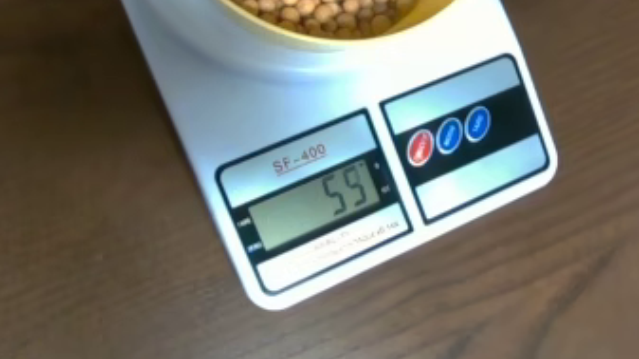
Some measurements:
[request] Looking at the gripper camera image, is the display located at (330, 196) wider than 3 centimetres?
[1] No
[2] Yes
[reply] 1
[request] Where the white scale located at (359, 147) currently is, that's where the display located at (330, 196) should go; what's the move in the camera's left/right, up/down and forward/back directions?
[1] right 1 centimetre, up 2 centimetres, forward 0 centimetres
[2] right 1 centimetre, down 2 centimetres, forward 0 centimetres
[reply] 1
